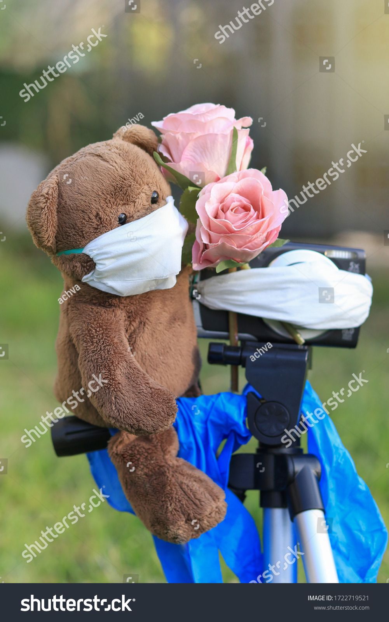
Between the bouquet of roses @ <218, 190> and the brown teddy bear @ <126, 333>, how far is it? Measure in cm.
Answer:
roughly 9.9 cm
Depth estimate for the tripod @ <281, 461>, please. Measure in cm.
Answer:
That's 54.0 cm.
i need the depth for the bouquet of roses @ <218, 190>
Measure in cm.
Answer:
I'd say 50.4 cm.
